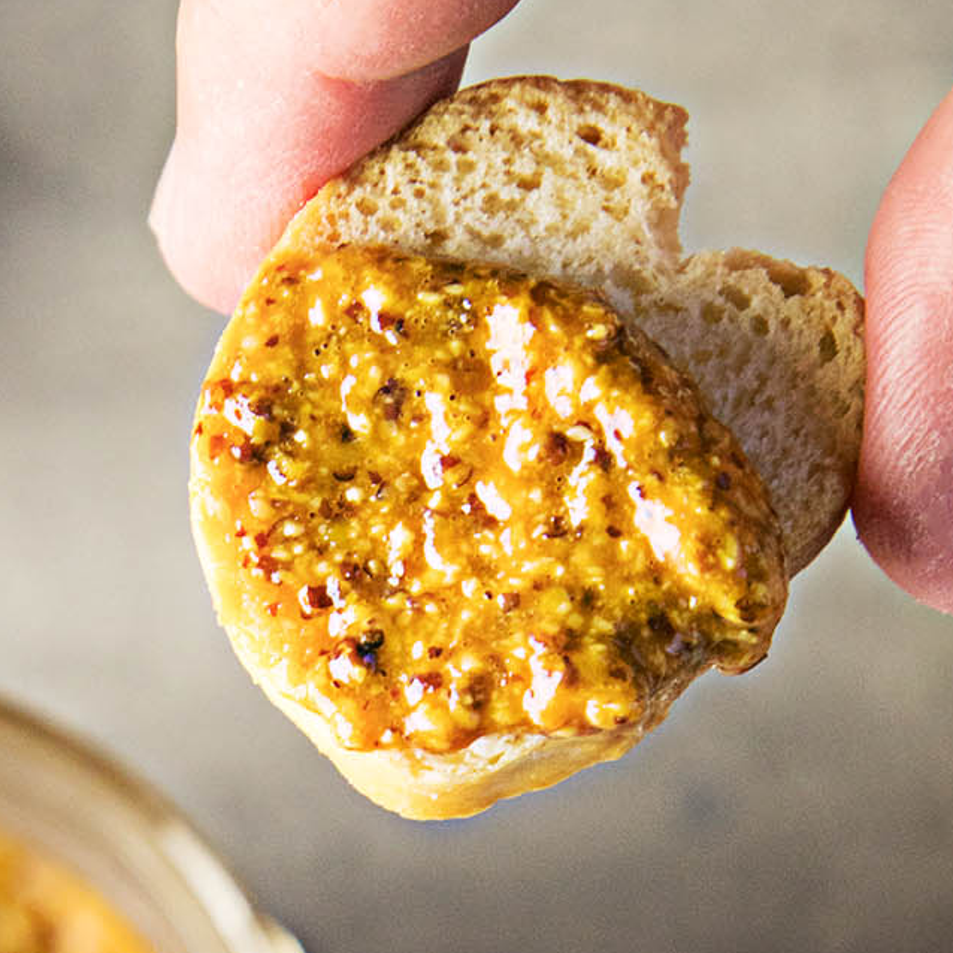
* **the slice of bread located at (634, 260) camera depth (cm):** 22.2
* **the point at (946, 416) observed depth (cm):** 21.9
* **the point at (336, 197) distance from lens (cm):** 22.3
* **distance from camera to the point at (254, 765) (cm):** 30.9
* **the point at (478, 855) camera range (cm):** 30.8
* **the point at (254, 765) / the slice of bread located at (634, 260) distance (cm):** 9.4
